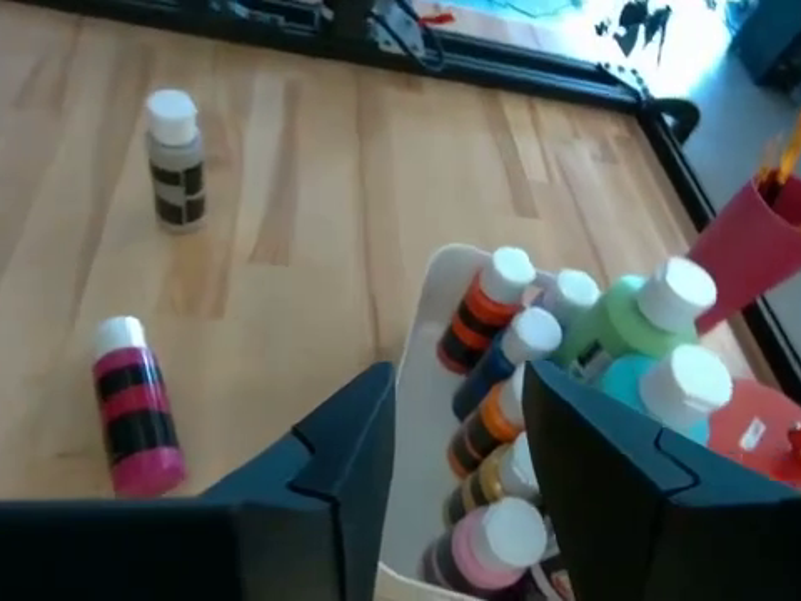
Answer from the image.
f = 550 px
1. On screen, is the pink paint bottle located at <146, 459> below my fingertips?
Yes.
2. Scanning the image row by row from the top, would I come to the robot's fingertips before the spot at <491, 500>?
Yes.
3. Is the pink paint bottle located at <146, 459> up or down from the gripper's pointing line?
down
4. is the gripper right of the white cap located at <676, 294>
No.
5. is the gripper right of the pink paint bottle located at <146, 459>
Yes.
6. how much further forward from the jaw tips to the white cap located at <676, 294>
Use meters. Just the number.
0.126
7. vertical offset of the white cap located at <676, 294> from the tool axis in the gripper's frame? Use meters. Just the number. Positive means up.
-0.027
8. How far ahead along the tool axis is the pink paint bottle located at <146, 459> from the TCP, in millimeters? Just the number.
124
